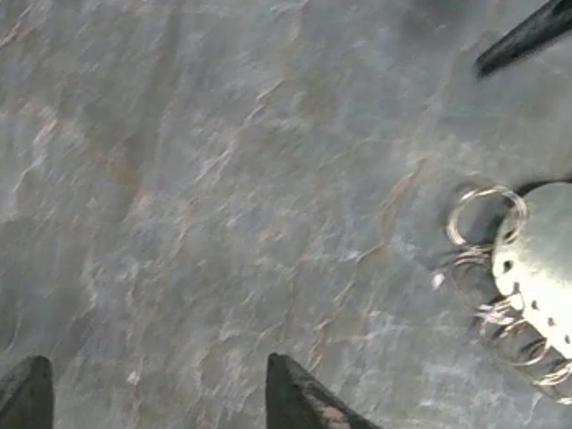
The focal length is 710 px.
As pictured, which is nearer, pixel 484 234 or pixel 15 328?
pixel 15 328

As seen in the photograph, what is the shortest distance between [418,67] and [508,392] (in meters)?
0.121

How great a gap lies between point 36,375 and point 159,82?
0.105m

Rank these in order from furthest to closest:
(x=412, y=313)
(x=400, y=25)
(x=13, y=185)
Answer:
(x=412, y=313), (x=400, y=25), (x=13, y=185)

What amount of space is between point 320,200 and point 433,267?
0.048 metres

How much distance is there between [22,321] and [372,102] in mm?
126

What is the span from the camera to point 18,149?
0.637 feet

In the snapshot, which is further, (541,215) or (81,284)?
(541,215)

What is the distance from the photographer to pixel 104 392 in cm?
21.5

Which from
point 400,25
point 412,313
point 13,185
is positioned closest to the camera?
point 13,185

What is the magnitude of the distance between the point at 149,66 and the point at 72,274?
65mm

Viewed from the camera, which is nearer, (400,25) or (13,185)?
(13,185)

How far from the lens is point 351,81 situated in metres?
0.225

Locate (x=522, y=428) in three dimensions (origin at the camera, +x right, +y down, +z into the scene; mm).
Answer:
(85, 80, 272)

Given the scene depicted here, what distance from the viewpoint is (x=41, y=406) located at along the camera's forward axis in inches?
4.92

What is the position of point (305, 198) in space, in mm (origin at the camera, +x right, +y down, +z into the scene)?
(5, -4, 226)

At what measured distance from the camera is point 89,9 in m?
0.195

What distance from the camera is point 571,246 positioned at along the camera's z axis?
26.2 cm

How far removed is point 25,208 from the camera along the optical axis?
0.648ft

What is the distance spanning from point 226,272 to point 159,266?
22 millimetres

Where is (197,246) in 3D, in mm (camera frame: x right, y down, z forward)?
(-28, 10, 217)

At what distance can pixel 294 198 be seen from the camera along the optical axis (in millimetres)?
225

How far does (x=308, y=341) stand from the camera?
23.6 centimetres
